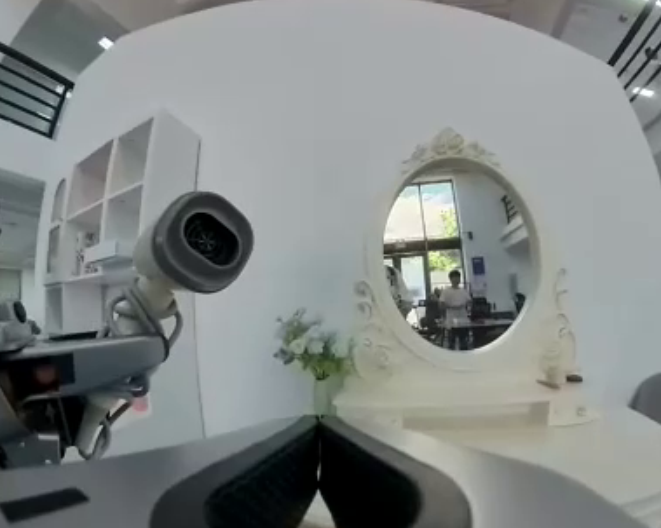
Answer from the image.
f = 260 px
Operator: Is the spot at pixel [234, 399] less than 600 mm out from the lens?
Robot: no
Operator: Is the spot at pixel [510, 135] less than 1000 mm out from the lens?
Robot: yes
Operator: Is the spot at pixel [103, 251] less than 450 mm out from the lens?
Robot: no
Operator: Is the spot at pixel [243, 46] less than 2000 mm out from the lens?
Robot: yes
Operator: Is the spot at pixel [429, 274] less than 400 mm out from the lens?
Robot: no
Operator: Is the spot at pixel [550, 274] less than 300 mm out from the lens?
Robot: no
